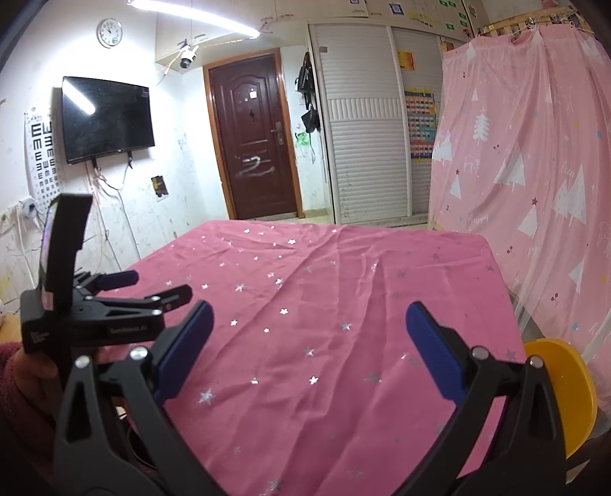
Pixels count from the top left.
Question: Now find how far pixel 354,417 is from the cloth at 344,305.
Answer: about 4.6 in

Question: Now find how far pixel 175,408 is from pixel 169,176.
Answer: about 90.6 in

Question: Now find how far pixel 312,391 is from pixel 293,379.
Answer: about 0.7 in

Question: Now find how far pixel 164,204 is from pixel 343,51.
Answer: about 82.1 in

